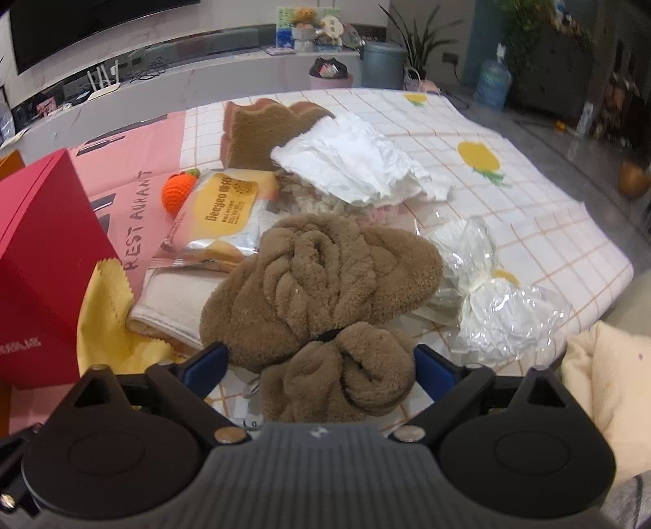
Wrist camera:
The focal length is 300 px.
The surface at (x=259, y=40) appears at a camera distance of 1.4m.
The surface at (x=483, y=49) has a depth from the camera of 1.6m.
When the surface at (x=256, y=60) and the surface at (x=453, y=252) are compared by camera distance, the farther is the surface at (x=256, y=60).
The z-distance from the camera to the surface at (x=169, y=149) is 0.3m.
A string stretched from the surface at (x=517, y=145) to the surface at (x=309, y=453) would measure 2.0m.
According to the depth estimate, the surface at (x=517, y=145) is 1.4m from the camera.
